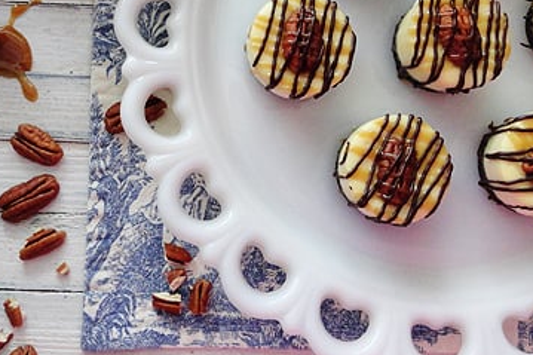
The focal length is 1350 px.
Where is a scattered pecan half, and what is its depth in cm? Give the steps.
Pixel: (458, 34)
Edges: (444, 3), (471, 64)
Size in pixels = √((471 - 444)² + (64 - 3)²) = 67 px
Real size ≈ 3.2 cm
Depth = focal length · real size / size in pixels = 1350 · 3.2 / 67 = 64.5 cm
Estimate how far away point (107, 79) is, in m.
0.69
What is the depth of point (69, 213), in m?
0.68
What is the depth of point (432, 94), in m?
0.67
